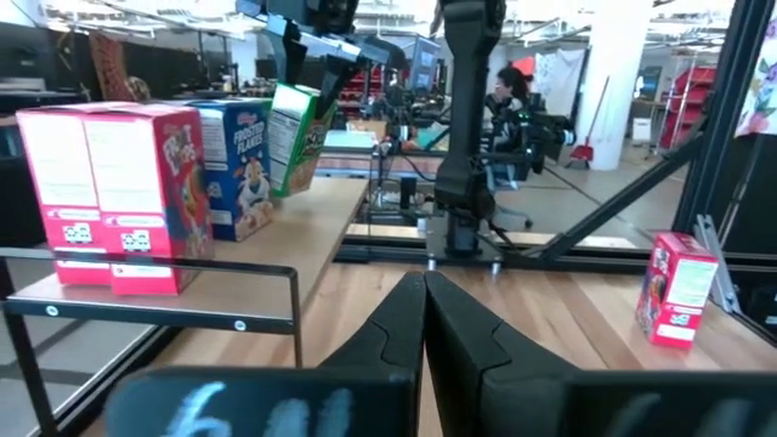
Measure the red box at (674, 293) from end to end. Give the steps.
Physical size ≈ 13.4 cm
Endpoints: (661, 344), (690, 237)
Apparent size = √((690 - 661)² + (344 - 237)²) = 111 px
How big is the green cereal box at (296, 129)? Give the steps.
Physical size ≈ 12.0 cm
Endpoints: (280, 197), (307, 87)
Apparent size = √((307 - 280)² + (197 - 87)²) = 113 px
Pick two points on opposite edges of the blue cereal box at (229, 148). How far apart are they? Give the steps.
Physical size ≈ 12.4 cm
Endpoints: (228, 99), (231, 239)
Apparent size = √((231 - 228)² + (239 - 99)²) = 140 px
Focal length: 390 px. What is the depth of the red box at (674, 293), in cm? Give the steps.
Distance = focal length × physical size / apparent size = 390 × 13.4 / 111 = 47.1 cm
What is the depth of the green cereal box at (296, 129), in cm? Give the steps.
Distance = focal length × physical size / apparent size = 390 × 12.0 / 113 = 41.4 cm
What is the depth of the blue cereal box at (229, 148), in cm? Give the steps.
Distance = focal length × physical size / apparent size = 390 × 12.4 / 140 = 34.5 cm
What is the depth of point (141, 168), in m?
0.241
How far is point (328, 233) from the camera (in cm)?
39.7
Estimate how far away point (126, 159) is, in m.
0.240
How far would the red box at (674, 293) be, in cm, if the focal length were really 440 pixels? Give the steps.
Distance = focal length × physical size / apparent size = 440 × 13.4 / 111 = 53.1 cm
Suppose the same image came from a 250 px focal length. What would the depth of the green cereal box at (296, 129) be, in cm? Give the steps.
Distance = focal length × physical size / apparent size = 250 × 12.0 / 113 = 26.5 cm
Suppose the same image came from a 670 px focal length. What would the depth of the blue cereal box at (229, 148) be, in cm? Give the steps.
Distance = focal length × physical size / apparent size = 670 × 12.4 / 140 = 59.3 cm
